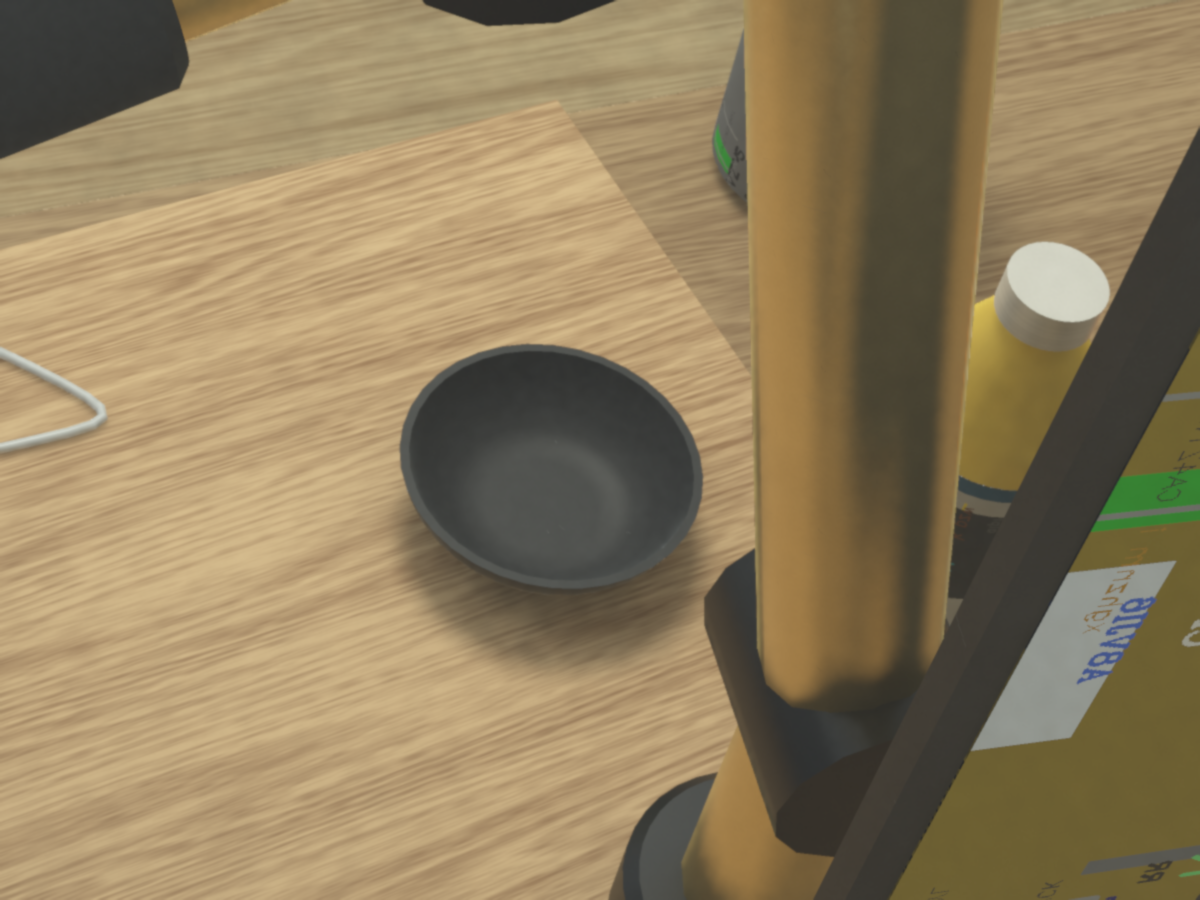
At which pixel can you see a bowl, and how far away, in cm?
(550, 468), 84.9 cm

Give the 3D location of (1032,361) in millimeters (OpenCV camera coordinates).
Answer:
(123, -25, 743)

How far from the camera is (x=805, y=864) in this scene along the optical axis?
2.228 feet

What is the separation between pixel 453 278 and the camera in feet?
2.946

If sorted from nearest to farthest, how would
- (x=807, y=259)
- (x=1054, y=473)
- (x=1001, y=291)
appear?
(x=1054, y=473) < (x=807, y=259) < (x=1001, y=291)

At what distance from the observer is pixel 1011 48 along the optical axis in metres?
1.025

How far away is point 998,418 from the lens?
750 mm

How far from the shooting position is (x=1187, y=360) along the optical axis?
14.01 inches

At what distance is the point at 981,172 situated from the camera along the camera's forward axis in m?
0.476

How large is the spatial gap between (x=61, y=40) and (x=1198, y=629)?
206mm

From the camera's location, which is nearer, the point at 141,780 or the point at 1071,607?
the point at 1071,607

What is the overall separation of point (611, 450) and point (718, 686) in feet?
0.297

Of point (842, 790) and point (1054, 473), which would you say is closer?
point (1054, 473)

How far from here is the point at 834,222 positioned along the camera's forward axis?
1.543 feet

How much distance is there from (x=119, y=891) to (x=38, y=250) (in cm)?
24.2

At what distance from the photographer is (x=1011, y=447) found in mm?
753

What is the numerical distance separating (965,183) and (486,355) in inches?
15.19

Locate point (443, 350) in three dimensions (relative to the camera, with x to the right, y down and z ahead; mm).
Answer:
(-53, -34, 877)
